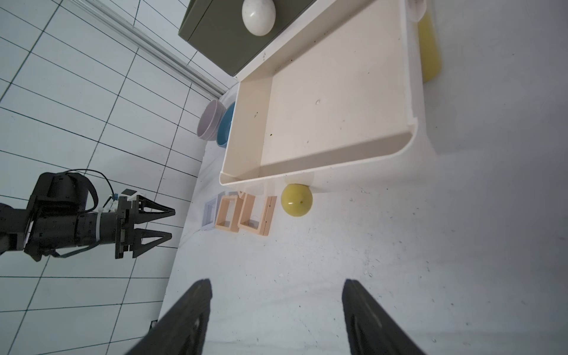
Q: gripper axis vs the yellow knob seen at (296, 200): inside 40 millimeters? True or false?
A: true
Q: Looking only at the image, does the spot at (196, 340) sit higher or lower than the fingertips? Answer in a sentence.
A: In the image, the spot at (196, 340) appears lower than the fingertips.
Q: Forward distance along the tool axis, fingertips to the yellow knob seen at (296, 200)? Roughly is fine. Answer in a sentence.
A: Looking down the gripper's axis, the fingertips are behind the yellow knob seen at (296, 200) by 83 millimeters.
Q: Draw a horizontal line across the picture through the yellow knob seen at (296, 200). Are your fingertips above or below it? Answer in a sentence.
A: In the picture, the fingertips are below the yellow knob seen at (296, 200).
